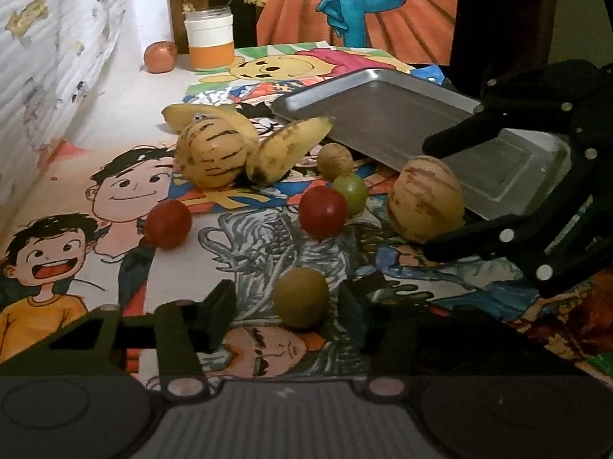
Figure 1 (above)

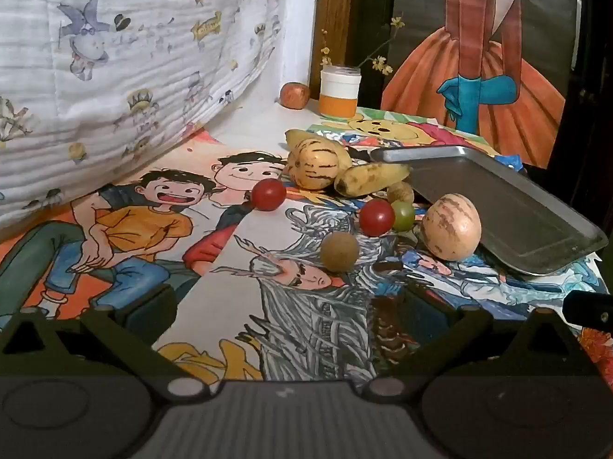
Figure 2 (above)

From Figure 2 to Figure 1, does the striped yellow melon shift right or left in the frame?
left
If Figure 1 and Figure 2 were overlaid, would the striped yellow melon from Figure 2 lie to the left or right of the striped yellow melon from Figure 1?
right
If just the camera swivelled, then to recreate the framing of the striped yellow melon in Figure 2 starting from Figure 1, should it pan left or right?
left
